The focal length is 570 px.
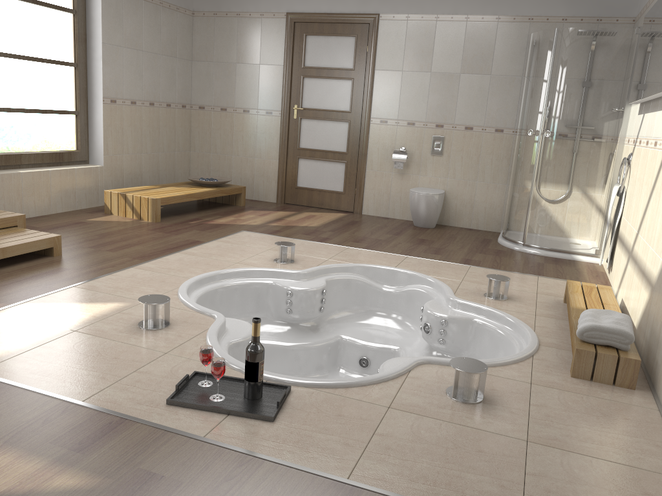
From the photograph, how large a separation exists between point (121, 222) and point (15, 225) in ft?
3.77

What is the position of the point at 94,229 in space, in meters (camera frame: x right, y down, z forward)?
(-1.95, -0.15, 4.72)

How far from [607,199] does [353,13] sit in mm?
3202

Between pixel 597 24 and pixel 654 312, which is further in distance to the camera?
pixel 597 24

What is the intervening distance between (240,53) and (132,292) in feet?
13.8

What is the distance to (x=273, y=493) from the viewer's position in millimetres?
1625

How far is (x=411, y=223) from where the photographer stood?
6.11 m

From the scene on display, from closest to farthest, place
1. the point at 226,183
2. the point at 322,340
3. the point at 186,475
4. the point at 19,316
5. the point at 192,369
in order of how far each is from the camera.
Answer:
the point at 186,475
the point at 192,369
the point at 19,316
the point at 322,340
the point at 226,183

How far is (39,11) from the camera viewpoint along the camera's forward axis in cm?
499

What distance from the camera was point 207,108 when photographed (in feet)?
22.7

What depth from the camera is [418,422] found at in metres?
2.07

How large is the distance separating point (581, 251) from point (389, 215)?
2.12 m

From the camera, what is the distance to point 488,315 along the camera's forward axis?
3.38m

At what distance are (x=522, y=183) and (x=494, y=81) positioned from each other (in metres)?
1.24

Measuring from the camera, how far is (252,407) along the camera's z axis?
207cm

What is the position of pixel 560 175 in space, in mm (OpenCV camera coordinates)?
(1957, -619, 4883)

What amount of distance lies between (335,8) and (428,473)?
215 inches

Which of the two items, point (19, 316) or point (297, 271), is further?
point (297, 271)

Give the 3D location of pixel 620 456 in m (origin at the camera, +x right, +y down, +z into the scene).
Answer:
(0.98, 0.71, 1.95)

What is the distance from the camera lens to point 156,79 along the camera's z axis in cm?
631

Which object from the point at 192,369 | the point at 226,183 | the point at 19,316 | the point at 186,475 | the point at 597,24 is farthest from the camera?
the point at 226,183

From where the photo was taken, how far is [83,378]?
2.21 meters

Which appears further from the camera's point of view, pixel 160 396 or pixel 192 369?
pixel 192 369
